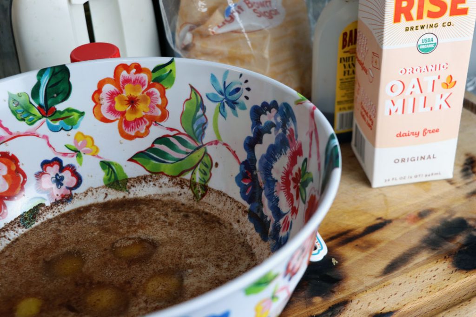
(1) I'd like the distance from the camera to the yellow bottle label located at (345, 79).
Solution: About 75.7 cm.
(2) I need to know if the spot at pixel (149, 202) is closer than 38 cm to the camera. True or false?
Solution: False.
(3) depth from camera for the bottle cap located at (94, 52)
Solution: About 68.9 cm.
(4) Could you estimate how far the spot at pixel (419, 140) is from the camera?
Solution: About 70.8 cm.
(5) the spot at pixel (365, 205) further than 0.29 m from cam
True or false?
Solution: True.
